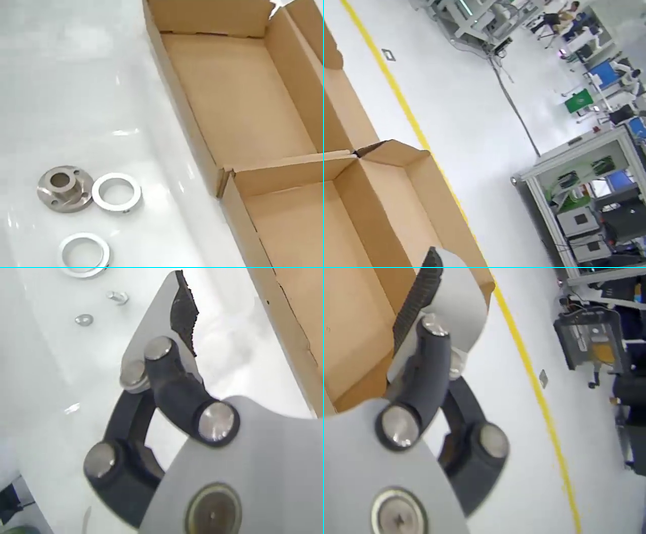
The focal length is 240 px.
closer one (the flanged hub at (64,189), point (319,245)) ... the flanged hub at (64,189)
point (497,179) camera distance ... 2215 millimetres
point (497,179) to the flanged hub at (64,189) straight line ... 2939 millimetres
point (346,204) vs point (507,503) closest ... point (346,204)
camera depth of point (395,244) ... 379 millimetres
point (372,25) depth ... 2025 millimetres
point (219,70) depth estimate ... 392 millimetres
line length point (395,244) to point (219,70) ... 407 millimetres
